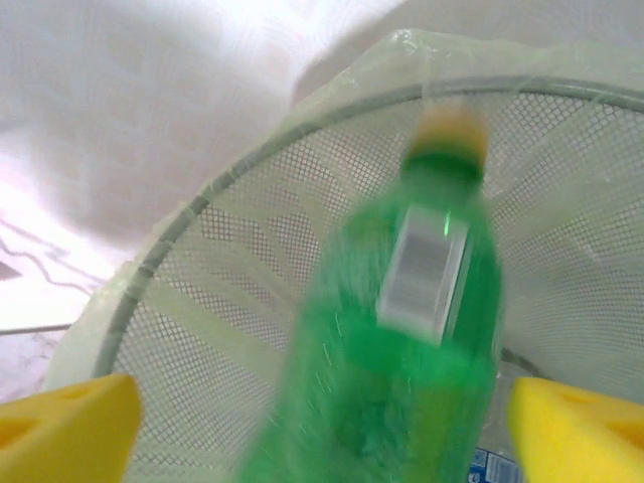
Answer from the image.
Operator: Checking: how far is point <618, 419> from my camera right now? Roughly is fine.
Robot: Roughly 0.07 m
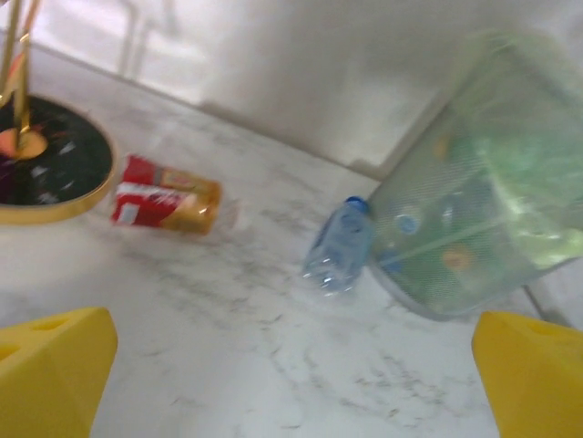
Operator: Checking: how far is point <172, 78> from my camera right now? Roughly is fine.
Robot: Roughly 0.49 m
